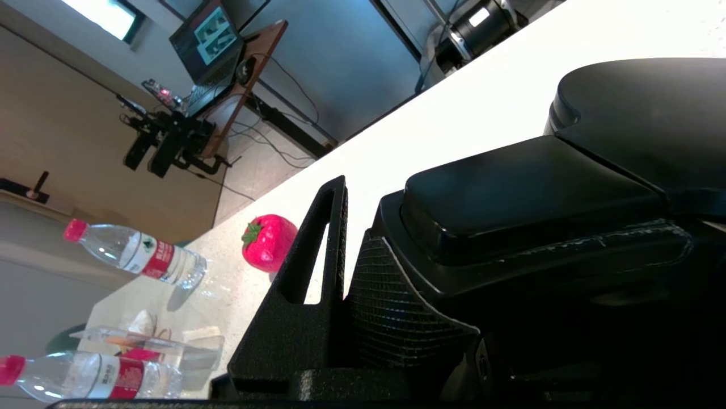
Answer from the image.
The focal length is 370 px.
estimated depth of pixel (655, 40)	0.32 m.
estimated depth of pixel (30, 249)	1.84 m.
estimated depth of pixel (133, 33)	3.18 m.
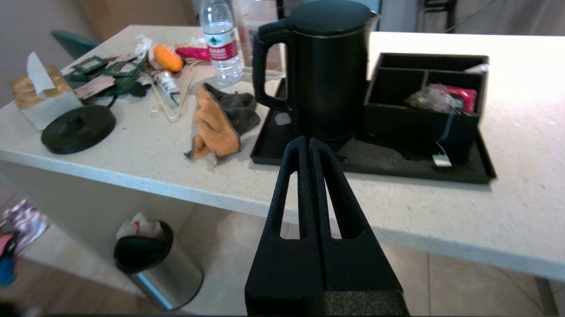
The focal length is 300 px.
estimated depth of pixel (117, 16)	2.25 m.
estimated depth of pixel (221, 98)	0.58 m.
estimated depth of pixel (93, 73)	0.77 m.
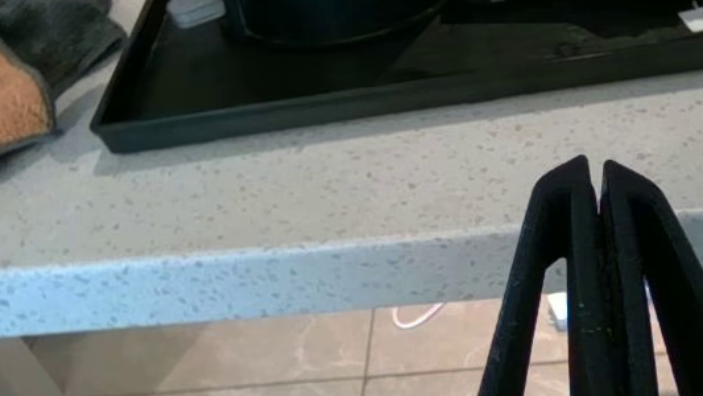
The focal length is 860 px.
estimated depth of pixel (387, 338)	1.44 m.
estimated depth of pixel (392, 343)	1.43 m.
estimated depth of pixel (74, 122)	0.46 m.
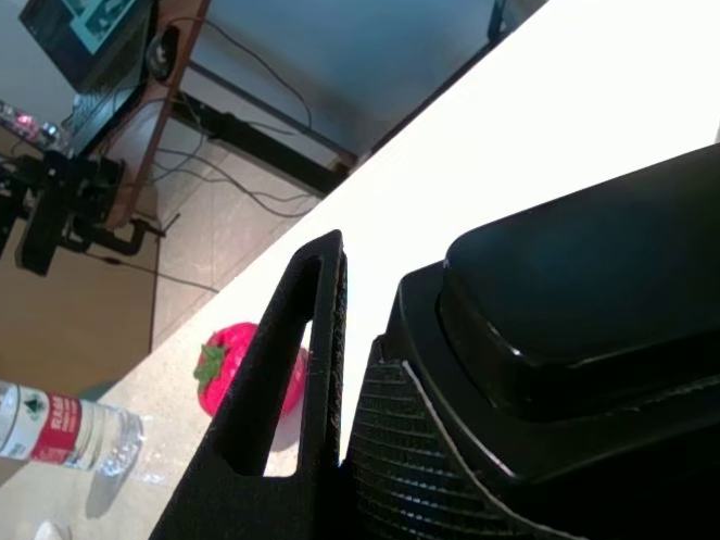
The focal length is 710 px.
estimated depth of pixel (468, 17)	1.79 m.
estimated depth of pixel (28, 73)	3.42 m.
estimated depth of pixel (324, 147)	2.04 m.
